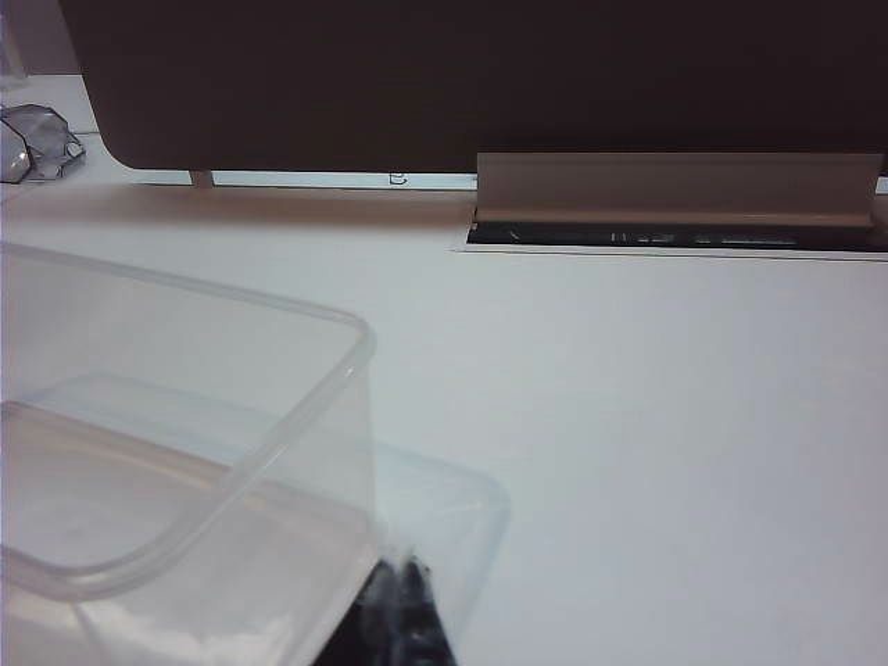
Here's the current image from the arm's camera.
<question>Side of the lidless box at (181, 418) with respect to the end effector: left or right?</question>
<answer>left</answer>
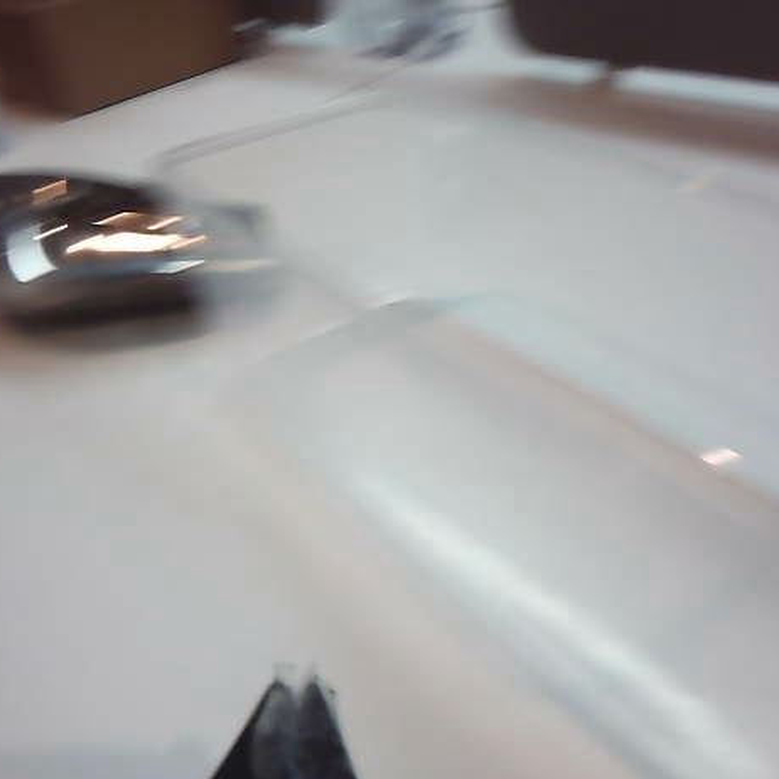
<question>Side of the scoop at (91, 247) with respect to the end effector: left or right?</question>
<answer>left</answer>
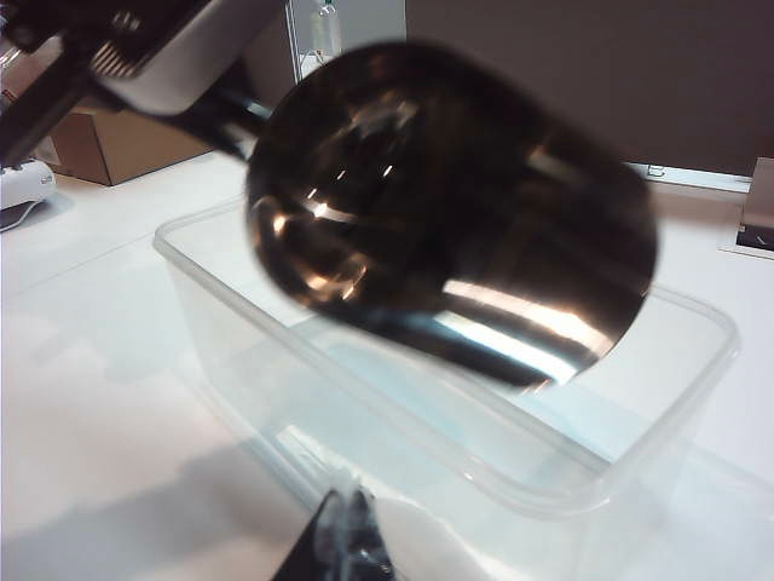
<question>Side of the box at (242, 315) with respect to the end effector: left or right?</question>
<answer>left</answer>
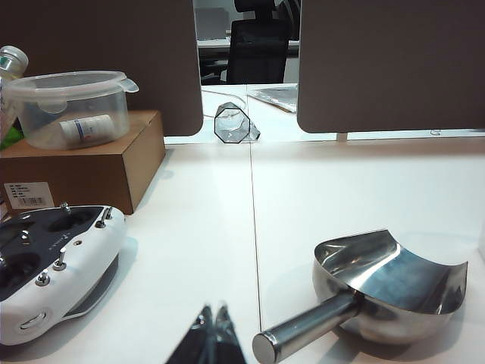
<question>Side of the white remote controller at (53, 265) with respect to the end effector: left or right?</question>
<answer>left</answer>
